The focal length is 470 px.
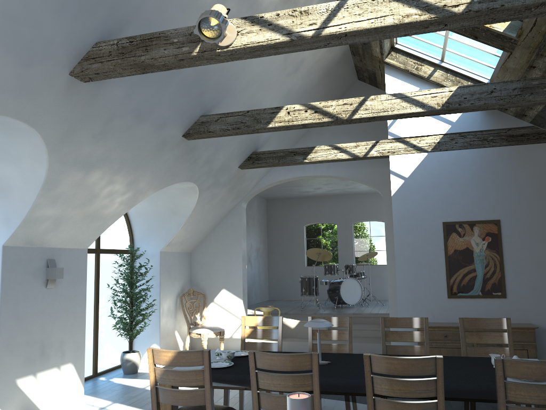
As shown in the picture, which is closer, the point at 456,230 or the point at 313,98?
the point at 456,230

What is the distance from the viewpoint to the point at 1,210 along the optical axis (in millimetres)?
4749

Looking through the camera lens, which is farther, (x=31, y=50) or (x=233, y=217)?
(x=233, y=217)

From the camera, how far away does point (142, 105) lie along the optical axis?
15.4 ft

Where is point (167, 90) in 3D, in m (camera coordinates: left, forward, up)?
(1.07, 4.81, 1.16)

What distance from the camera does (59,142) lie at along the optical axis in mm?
4261

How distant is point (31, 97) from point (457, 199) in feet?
17.6

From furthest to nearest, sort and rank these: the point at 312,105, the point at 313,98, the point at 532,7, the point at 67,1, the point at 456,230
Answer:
1. the point at 313,98
2. the point at 456,230
3. the point at 312,105
4. the point at 67,1
5. the point at 532,7

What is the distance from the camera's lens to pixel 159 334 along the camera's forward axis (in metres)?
7.68

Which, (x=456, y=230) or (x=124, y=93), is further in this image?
(x=456, y=230)

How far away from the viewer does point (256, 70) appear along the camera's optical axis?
573 centimetres

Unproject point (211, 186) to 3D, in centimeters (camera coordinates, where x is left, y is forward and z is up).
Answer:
(95, 736, 29)

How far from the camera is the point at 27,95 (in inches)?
143

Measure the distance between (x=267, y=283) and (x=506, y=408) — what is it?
11.2m

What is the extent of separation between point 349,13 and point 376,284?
1064 cm

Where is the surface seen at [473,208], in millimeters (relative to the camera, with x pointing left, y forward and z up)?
(-2758, 6514, -48)

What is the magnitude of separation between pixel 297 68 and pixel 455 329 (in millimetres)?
4030

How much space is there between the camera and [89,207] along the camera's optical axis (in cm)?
538

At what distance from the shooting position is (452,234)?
6.55 metres

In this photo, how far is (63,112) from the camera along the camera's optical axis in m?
4.02

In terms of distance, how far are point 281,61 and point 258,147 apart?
1.81 meters

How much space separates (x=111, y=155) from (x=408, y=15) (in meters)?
3.26

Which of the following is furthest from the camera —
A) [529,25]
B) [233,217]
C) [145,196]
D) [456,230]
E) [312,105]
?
[233,217]
